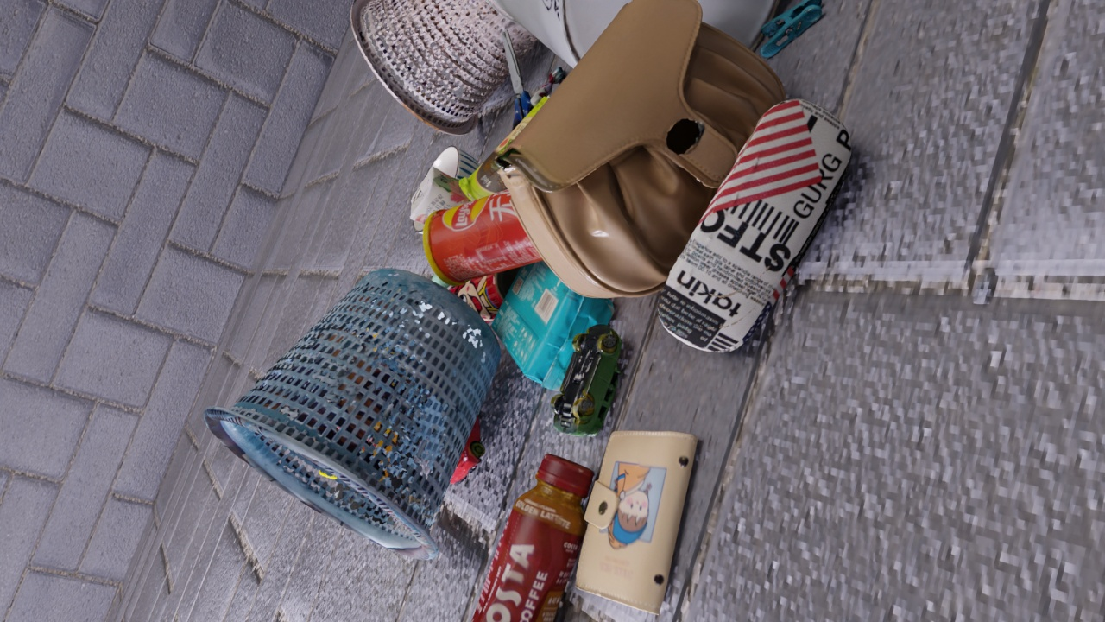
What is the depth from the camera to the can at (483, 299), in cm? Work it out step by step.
Opposite edges: (517, 269), (479, 314)
True span across the line of sight ≈ 6.2 cm
Apparent span = √((517 − 479)² + (314 − 269)²) = 59 px
Focal length ≈ 790 px
Distance from the camera = focal length × true span / apparent span = 790 × 6.2 / 59 = 83.0 cm
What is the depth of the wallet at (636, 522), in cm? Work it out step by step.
Opposite edges: (652, 431), (615, 602)
True span across the line of sight ≈ 11.9 cm
Apparent span = √((652 − 615)² + (602 − 431)²) = 175 px
Distance from the camera = focal length × true span / apparent span = 790 × 11.9 / 175 = 53.7 cm
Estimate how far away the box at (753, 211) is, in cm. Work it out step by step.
Opposite edges: (825, 110), (690, 346)
True span across the line of sight ≈ 17.5 cm
Apparent span = √((825 − 690)² + (346 − 110)²) = 272 px
Distance from the camera = focal length × true span / apparent span = 790 × 17.5 / 272 = 50.8 cm
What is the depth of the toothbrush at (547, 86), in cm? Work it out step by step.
Opposite edges: (564, 68), (531, 102)
True span across the line of sight ≈ 5.2 cm
Apparent span = √((564 − 531)² + (102 − 68)²) = 47 px
Distance from the camera = focal length × true span / apparent span = 790 × 5.2 / 47 = 87.4 cm
